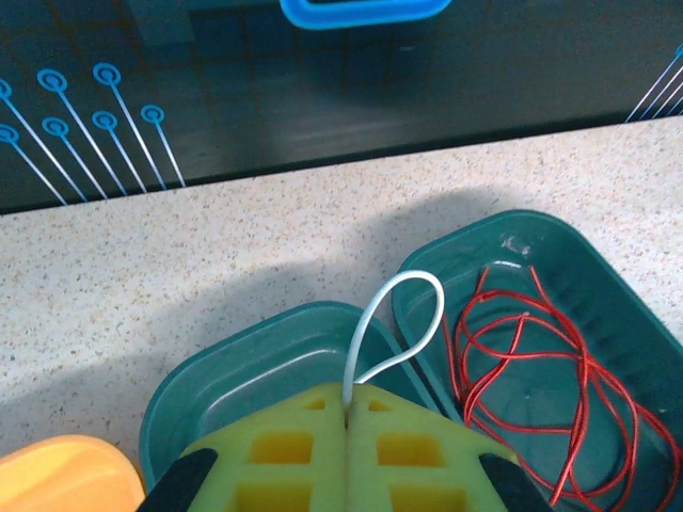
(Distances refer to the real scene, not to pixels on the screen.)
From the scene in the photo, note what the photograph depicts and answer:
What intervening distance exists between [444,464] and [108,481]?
11.65 inches

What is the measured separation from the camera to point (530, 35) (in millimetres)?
349

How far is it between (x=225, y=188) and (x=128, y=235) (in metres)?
0.097

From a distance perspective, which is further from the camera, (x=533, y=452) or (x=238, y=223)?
(x=238, y=223)

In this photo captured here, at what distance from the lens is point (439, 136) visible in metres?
0.430

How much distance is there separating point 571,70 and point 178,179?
391 millimetres

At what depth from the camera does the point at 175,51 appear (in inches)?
11.54

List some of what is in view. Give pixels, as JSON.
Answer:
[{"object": "red cable", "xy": [523, 364]}, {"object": "white cable", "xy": [397, 316]}]

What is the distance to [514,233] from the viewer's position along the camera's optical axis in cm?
33.5

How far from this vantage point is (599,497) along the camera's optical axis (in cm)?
28.2

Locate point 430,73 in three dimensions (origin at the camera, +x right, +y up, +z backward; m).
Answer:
(0.078, 0.159, -0.360)

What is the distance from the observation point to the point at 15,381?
0.309 meters

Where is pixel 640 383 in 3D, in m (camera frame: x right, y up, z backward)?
(0.221, -0.094, -0.303)

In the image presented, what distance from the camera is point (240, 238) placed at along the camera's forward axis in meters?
0.376

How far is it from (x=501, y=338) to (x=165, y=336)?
26.9cm

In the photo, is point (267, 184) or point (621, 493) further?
point (267, 184)

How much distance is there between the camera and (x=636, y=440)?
292mm

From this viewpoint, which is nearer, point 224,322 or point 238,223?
point 224,322
